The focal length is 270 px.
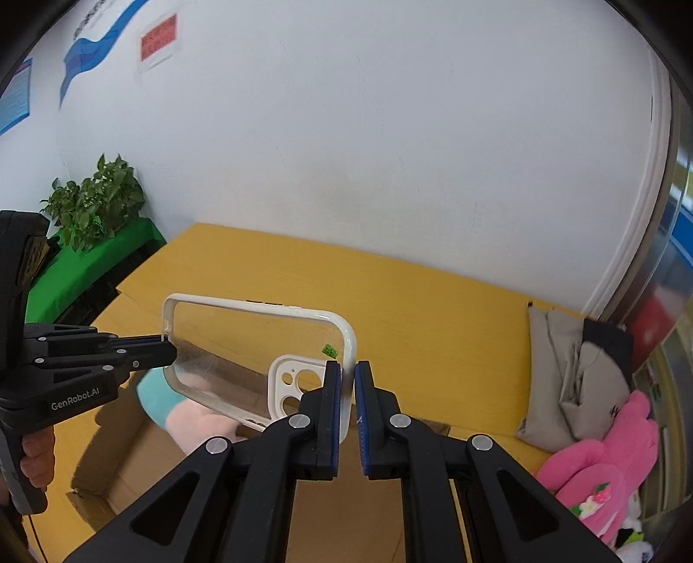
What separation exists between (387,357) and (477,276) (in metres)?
0.350

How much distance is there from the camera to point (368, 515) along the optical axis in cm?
25.8

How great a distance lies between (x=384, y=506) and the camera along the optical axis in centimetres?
26.7

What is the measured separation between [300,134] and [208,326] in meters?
0.558

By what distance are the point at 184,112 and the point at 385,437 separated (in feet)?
3.072

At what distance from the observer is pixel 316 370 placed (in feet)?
0.471

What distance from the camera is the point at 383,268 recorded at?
2.144ft

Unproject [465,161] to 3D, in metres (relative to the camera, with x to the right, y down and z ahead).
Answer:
(0.257, -0.283, 0.460)

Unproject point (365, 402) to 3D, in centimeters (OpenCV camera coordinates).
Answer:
(0.8, 3.8, 8.9)

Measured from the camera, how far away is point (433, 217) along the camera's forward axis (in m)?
0.572

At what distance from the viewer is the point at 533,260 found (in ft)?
1.739

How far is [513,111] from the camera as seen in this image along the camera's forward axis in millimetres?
347

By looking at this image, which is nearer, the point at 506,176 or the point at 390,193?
the point at 506,176

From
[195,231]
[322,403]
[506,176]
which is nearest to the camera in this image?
[322,403]

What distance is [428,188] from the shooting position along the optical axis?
0.531 meters

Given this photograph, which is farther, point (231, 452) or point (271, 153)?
point (271, 153)

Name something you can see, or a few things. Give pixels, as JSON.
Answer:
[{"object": "pink plush", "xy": [607, 468]}]

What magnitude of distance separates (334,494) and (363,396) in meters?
0.293
